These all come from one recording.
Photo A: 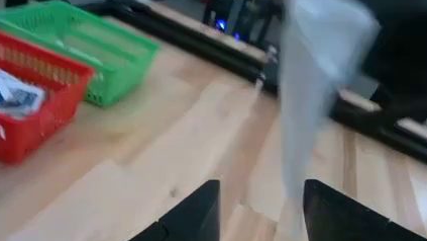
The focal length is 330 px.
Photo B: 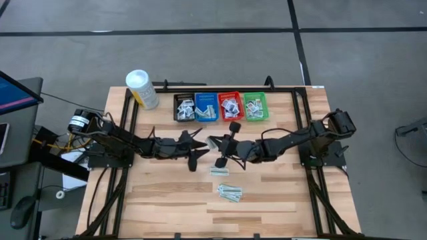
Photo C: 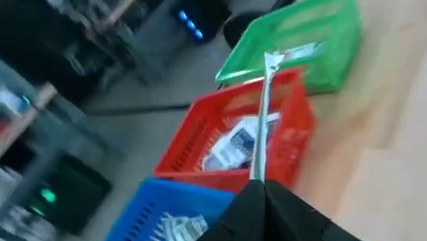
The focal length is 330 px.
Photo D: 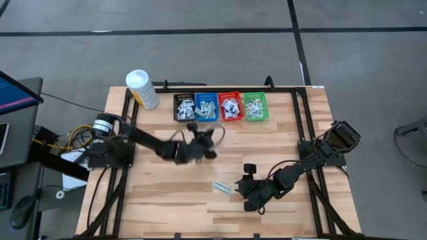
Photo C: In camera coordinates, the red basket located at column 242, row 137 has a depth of 34.8cm.
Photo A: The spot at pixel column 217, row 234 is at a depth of 9.3cm.
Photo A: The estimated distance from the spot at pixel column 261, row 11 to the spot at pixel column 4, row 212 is 266.7cm.
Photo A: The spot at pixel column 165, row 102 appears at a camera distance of 43.6cm.
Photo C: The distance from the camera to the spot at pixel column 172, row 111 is 311.1cm.
